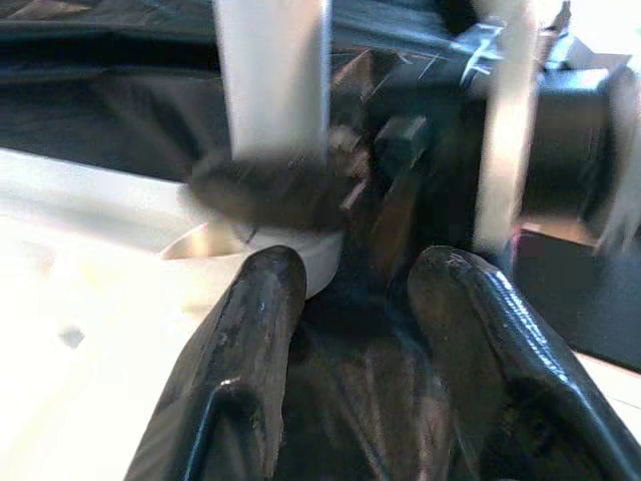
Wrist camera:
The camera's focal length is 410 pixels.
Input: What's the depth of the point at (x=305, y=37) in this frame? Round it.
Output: ~11 centimetres
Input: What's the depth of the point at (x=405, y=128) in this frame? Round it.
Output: ~11 centimetres
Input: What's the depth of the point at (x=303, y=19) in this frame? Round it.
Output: ~11 centimetres
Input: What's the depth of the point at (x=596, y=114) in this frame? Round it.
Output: ~10 centimetres
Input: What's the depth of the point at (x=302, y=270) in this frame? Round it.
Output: ~10 centimetres
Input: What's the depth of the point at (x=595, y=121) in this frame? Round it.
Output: ~10 centimetres
